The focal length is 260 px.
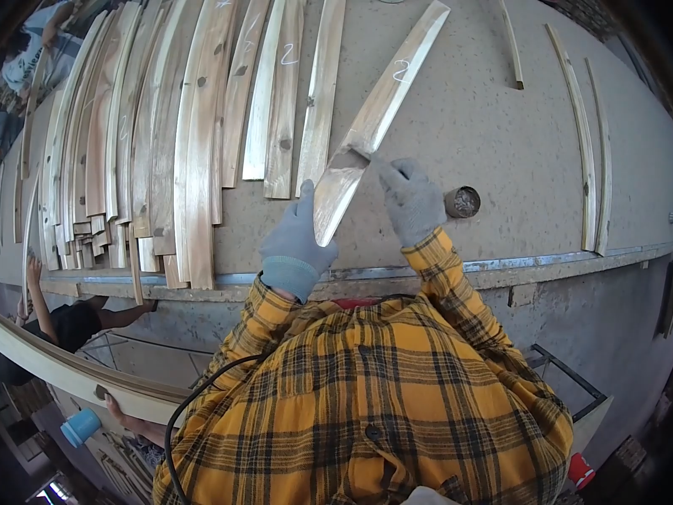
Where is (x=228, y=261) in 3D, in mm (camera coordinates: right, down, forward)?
(-217, 19, 490)

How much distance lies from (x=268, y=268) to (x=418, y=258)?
0.616ft

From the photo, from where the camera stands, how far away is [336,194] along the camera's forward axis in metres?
0.335

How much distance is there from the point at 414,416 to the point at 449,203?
369 mm

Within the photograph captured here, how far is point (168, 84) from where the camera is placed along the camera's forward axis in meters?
0.375

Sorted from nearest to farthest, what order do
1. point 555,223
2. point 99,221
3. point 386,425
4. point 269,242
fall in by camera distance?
point 386,425 → point 269,242 → point 99,221 → point 555,223

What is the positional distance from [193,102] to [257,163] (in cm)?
19.9

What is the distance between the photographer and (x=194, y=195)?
1.395 feet

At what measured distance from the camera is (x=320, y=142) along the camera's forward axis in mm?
439

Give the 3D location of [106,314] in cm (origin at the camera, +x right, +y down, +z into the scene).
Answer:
(-128.7, 34.9, 98.7)

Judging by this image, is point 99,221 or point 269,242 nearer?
point 269,242

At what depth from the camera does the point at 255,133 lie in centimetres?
44.6

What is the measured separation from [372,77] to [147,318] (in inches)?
73.44

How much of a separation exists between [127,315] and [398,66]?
173.7 centimetres

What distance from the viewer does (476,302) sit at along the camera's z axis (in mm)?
327

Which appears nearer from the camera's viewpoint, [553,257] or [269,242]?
[269,242]

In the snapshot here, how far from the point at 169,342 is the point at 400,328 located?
1700 mm

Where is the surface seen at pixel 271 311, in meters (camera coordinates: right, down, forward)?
(-0.072, 0.067, 0.281)

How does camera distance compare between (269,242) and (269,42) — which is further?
(269,42)

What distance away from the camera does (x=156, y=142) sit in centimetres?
39.2

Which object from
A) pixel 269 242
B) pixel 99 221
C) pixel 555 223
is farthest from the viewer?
pixel 555 223

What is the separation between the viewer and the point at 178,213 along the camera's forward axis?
432mm

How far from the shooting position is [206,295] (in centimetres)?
50.6
